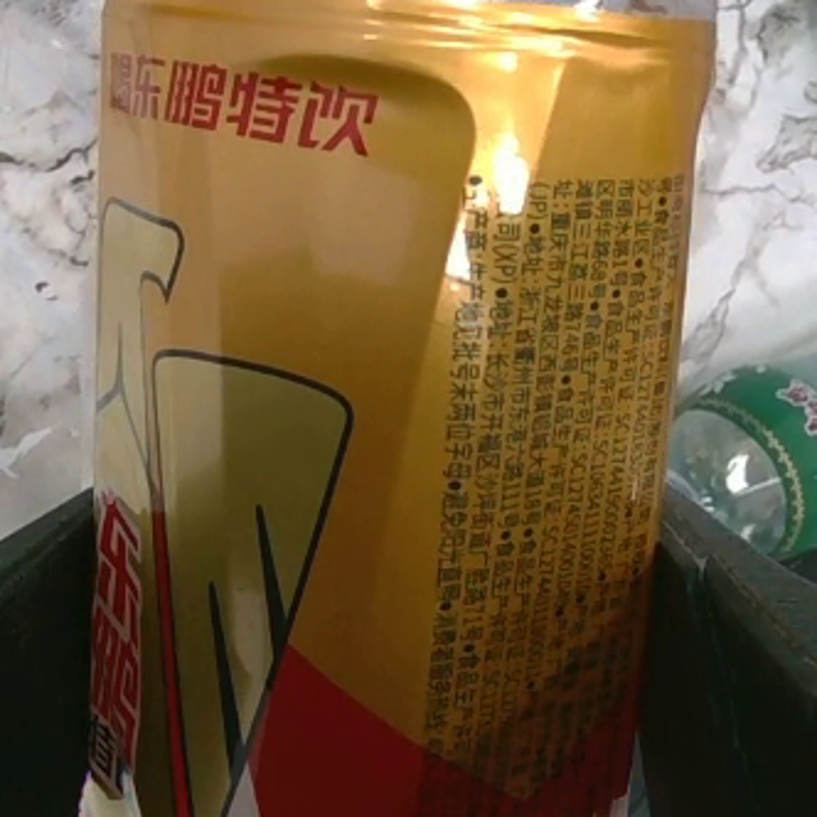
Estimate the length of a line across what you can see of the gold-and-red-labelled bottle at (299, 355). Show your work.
Physical size ≈ 5.8 cm
Edges: (97, 350), (675, 366)
Size in the image = √((675 - 97)² + (366 - 350)²) = 578 px
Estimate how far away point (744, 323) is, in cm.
40.6
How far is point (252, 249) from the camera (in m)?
0.092
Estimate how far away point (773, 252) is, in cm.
41.5
